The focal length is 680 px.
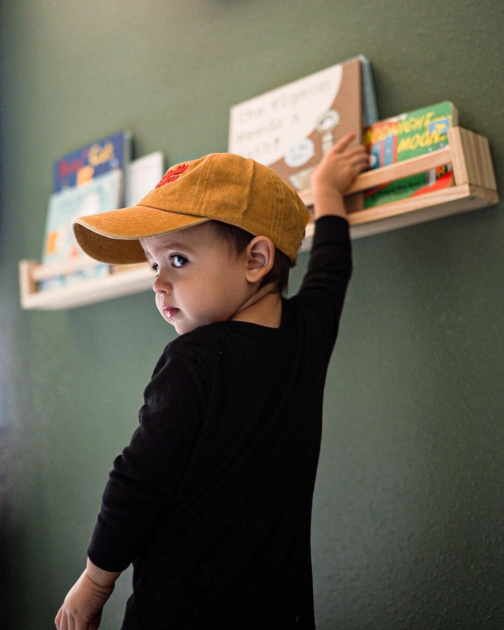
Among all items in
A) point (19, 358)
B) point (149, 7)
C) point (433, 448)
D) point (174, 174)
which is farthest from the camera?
point (19, 358)

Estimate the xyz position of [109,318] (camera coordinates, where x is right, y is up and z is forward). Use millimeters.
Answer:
(-415, -10, 1983)

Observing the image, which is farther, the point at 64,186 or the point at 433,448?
the point at 64,186

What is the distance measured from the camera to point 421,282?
4.34 ft

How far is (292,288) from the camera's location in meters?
1.57

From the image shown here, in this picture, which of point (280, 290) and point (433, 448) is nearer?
point (280, 290)

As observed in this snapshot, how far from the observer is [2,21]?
2.36m

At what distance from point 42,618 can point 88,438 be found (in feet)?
1.85

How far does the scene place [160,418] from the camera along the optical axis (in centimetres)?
90

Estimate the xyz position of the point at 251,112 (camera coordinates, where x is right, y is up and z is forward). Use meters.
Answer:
(0.00, 0.46, 1.56)

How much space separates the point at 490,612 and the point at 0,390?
169cm

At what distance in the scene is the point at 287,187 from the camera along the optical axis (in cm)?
106

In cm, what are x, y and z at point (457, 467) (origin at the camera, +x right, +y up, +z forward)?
(38, -28, 126)

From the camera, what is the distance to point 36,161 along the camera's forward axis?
2.21 m

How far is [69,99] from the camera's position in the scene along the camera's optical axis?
2135 millimetres

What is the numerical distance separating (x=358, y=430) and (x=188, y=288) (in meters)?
0.61

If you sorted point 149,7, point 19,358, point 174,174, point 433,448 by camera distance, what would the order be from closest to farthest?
1. point 174,174
2. point 433,448
3. point 149,7
4. point 19,358

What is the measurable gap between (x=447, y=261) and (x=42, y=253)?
1.35m

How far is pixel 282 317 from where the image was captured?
3.41ft

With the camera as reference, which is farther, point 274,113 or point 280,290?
point 274,113

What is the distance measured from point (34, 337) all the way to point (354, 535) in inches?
50.2

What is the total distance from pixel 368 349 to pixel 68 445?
1080 millimetres

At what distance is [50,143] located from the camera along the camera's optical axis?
218 cm
